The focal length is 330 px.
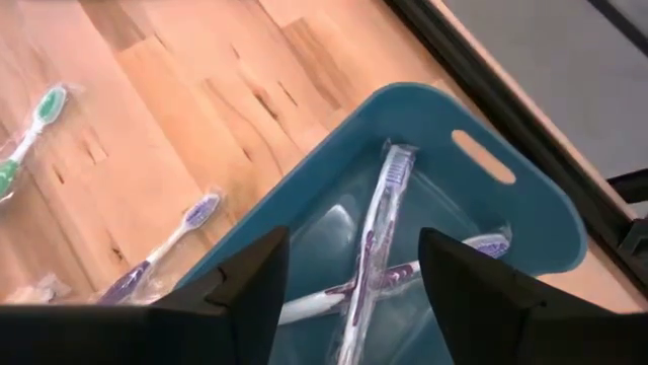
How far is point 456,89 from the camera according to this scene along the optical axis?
282 millimetres

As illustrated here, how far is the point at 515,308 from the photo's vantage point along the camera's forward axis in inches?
2.37

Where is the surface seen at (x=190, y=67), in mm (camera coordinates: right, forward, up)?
(-113, 276, 98)

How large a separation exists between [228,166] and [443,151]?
0.525ft

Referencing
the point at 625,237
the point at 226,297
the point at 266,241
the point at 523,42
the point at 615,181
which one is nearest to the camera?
the point at 226,297

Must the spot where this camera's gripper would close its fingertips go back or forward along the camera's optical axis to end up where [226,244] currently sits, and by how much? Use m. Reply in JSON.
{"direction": "forward", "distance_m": 0.058}

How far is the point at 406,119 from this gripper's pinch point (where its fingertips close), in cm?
13.2

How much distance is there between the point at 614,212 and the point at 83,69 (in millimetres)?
435

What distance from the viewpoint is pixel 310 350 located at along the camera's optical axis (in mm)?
224

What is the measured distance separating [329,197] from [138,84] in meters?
0.184

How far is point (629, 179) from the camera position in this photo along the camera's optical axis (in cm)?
27.8

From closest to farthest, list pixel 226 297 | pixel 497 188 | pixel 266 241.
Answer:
1. pixel 226 297
2. pixel 266 241
3. pixel 497 188

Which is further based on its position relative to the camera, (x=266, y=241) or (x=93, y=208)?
(x=93, y=208)

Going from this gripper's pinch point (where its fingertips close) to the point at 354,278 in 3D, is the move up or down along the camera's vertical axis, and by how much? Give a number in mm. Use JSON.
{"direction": "down", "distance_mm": 45}

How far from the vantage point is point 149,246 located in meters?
0.239

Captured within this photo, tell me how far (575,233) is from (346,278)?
0.140 m

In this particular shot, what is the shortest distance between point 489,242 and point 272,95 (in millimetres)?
197

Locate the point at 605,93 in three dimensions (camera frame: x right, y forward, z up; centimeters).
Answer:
(105.5, 121.9, 33.6)

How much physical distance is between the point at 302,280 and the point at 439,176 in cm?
12.6

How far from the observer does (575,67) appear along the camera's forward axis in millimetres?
1238

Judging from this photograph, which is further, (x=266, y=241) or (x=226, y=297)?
(x=266, y=241)

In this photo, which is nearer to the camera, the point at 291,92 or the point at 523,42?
the point at 291,92

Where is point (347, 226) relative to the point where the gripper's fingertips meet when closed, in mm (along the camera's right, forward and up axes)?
(7, 138, -14)

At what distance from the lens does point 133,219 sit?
244mm

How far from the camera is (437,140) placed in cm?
21.8

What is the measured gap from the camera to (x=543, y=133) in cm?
26.1

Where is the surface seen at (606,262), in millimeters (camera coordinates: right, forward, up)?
(215, 247, -60)
